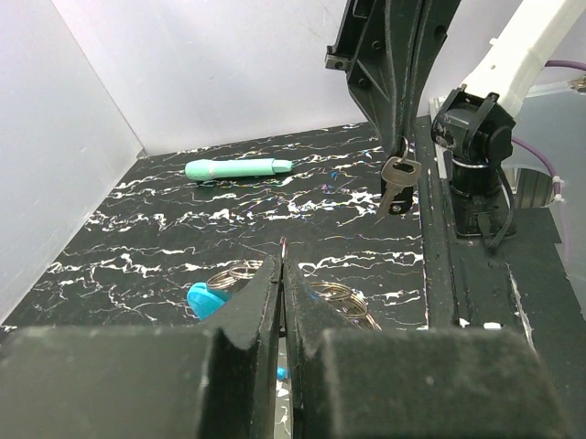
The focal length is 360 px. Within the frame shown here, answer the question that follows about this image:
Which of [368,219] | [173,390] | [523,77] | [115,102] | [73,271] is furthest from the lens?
[115,102]

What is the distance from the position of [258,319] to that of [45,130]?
848mm

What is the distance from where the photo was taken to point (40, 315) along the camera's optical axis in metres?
0.611

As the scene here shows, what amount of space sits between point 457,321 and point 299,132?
57.9 cm

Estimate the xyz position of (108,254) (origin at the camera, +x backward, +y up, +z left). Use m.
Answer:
(-0.684, -0.062, 0.341)

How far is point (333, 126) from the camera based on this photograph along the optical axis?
819 mm

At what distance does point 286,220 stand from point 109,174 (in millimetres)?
534

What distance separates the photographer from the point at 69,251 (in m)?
0.732

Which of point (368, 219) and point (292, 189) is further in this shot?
point (292, 189)

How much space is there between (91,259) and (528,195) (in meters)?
0.752

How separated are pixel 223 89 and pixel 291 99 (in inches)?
6.23

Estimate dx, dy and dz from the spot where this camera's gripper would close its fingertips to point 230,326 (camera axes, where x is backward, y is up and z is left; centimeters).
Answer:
(7.2, -0.4, 1.0)

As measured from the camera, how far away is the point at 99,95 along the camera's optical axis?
0.870 m

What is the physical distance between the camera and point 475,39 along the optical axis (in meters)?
0.651

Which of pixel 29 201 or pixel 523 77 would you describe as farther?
pixel 29 201

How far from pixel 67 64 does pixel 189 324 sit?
67.4 cm

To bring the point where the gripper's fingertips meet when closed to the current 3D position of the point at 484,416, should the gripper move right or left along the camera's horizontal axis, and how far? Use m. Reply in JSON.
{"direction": "right", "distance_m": 0.018}

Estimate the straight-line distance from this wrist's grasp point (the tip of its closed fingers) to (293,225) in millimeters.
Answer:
445

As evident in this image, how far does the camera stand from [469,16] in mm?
627

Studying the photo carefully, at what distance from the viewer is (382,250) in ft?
1.651

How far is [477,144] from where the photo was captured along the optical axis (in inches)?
17.17

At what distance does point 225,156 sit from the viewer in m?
0.833

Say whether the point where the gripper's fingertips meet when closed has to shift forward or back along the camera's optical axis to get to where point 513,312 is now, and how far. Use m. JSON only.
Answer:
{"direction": "forward", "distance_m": 0.242}

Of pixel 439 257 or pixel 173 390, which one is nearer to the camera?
pixel 173 390

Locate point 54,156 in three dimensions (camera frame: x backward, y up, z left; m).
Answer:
(-0.753, 0.139, 0.492)

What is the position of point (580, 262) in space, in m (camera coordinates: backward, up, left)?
(-0.406, -0.045, -0.338)

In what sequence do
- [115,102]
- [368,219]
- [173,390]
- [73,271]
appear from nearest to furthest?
[173,390], [368,219], [73,271], [115,102]
